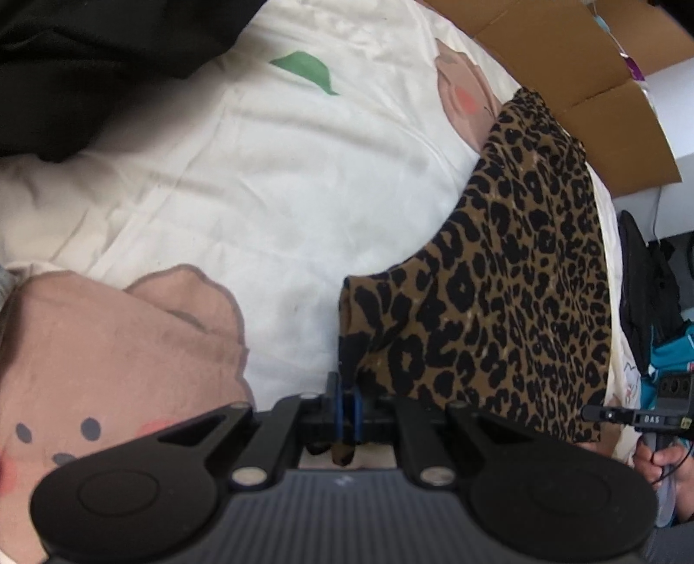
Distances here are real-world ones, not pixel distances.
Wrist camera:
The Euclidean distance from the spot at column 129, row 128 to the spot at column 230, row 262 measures 9.5 centimetres.
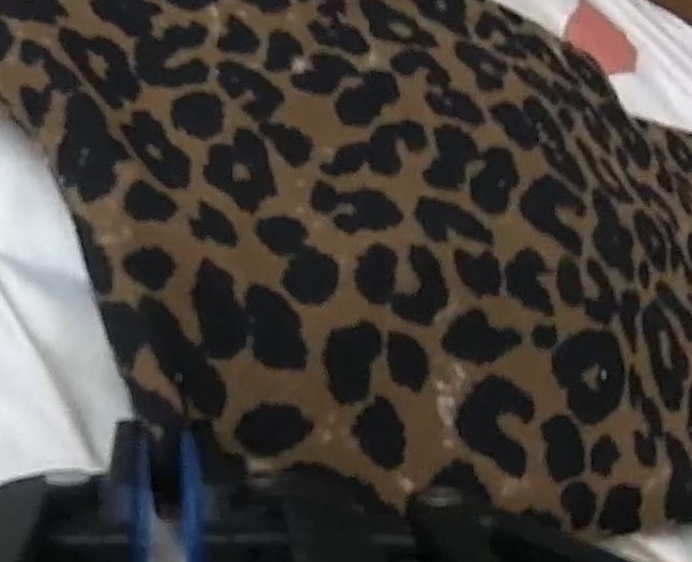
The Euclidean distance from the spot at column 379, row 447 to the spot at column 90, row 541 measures 11.2 centimetres.
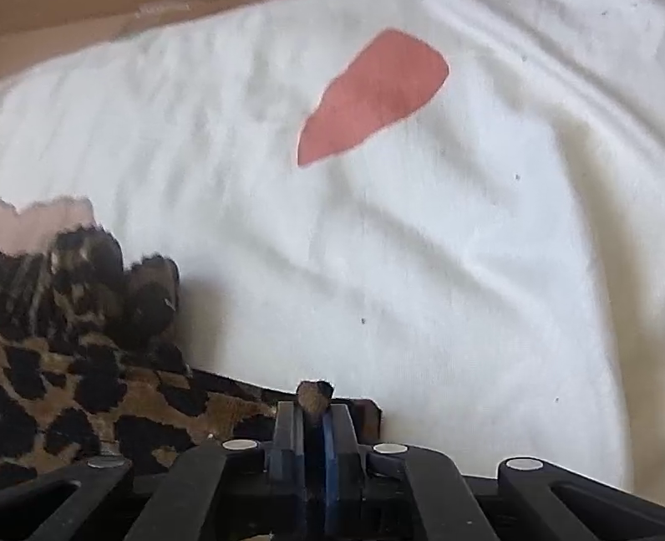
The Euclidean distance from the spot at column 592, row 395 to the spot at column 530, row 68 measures 13.3 centimetres.
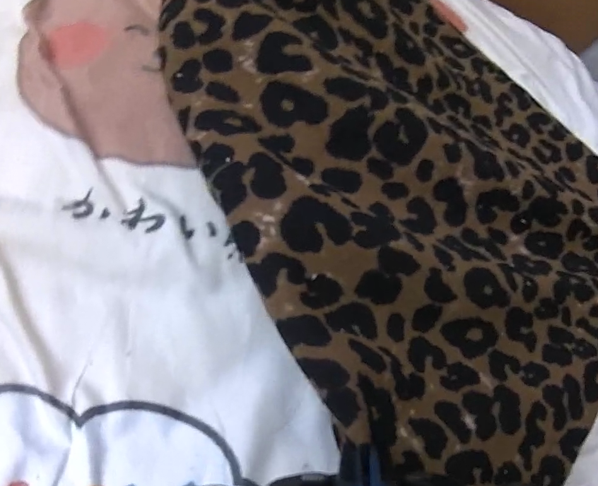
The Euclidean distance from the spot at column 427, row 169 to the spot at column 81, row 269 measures 17.1 centimetres.
